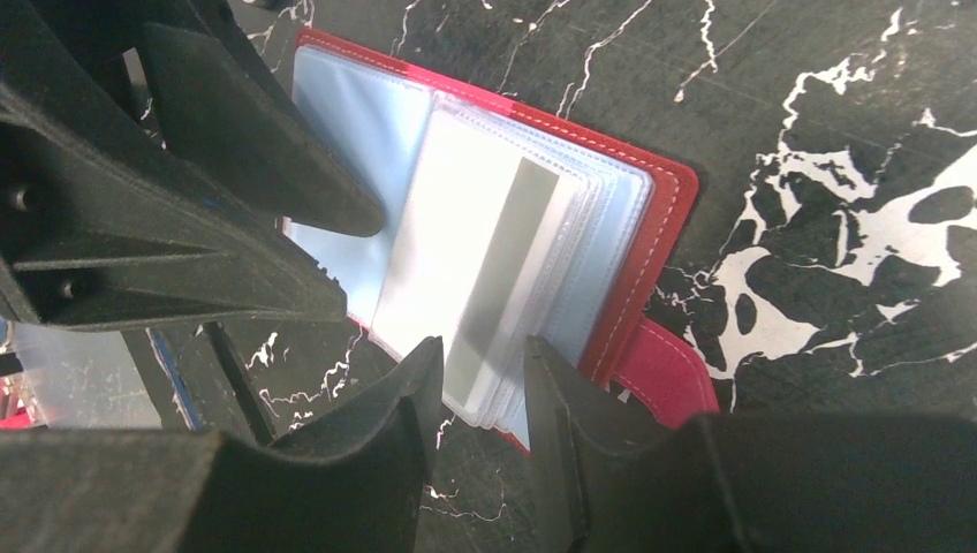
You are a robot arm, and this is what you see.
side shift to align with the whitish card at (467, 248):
left: 0.5 centimetres
